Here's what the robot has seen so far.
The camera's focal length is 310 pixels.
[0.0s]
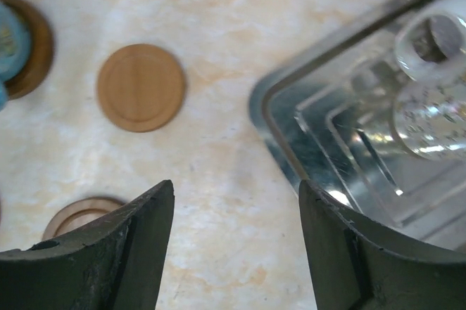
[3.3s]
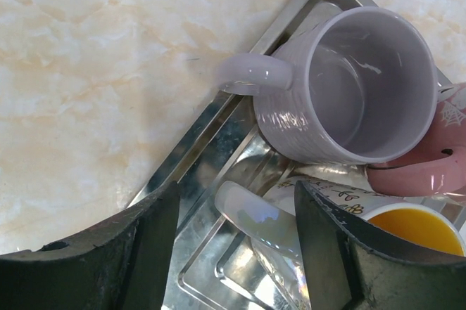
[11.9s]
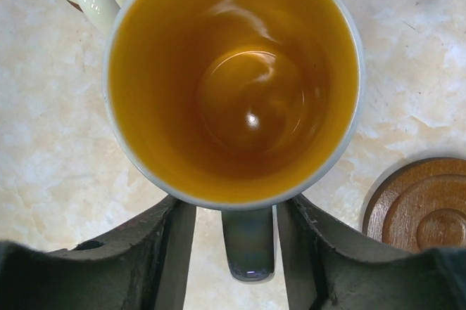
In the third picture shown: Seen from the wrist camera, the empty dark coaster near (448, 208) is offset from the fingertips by 14.6 cm to the right.
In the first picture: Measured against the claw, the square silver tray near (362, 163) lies right.
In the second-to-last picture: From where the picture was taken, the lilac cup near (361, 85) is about 25.8 cm away.
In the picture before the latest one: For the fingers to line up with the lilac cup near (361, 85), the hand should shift 10.4 cm to the right.
